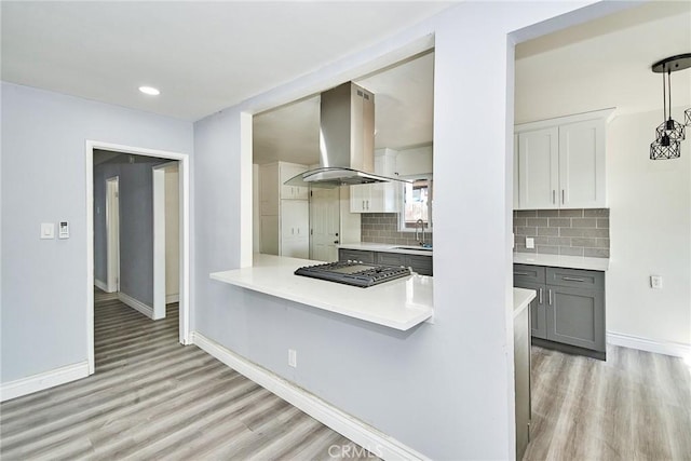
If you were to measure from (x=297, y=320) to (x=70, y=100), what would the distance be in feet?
8.46

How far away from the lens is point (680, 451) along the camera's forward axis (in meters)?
1.82

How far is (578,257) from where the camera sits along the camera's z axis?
3.41 meters

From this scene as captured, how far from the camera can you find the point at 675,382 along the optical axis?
2.54 m

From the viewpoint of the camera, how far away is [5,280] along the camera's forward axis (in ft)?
7.73

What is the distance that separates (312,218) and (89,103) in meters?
3.59

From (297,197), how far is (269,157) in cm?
89

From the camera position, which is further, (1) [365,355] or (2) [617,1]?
(1) [365,355]

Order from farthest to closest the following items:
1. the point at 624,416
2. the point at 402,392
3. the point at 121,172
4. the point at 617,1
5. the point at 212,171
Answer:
the point at 121,172, the point at 212,171, the point at 624,416, the point at 402,392, the point at 617,1

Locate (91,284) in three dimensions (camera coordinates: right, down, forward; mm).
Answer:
(-2192, 465, 2746)

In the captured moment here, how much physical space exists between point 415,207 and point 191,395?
3.63 meters

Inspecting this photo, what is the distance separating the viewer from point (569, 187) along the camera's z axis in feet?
10.7

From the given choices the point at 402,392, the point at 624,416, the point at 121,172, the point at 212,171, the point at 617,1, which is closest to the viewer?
the point at 617,1

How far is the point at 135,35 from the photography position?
172 centimetres

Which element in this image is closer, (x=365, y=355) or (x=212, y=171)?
(x=365, y=355)

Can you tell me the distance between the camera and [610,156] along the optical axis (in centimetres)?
330

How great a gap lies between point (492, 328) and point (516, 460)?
0.85 metres

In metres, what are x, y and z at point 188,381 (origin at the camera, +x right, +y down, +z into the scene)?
(-1.29, 1.24, 2.62)

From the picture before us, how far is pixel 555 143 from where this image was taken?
330 centimetres

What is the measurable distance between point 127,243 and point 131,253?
193 mm

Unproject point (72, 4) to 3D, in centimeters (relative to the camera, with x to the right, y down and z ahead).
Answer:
(-127, -105, 148)

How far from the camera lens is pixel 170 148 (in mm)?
3178
